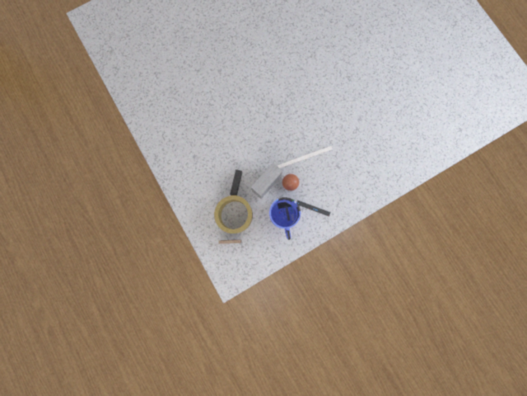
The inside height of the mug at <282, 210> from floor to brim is 6.9 cm.
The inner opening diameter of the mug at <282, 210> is 7.1 cm.
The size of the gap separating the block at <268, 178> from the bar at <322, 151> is 1.3 cm.
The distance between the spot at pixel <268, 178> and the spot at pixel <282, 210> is 10.9 cm.
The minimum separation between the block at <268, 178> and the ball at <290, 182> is 0.9 cm.
